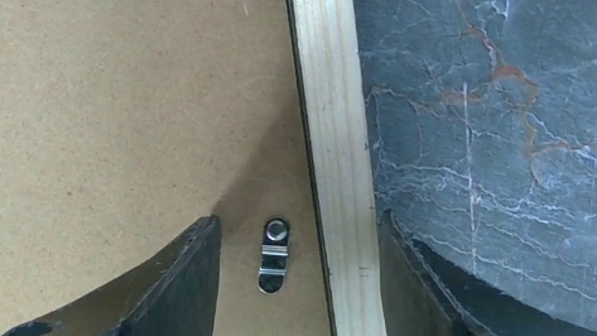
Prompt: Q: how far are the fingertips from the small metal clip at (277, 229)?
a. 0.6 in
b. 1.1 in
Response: a

